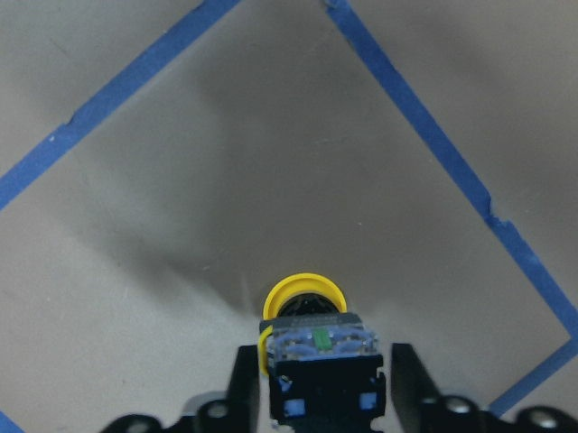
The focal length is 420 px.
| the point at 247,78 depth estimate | 7.2 in |
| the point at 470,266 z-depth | 8.1 in |
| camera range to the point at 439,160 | 7.7 in |
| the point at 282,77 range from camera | 7.2 in |
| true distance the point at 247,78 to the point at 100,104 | 2.5 in |
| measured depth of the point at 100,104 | 7.0 in |
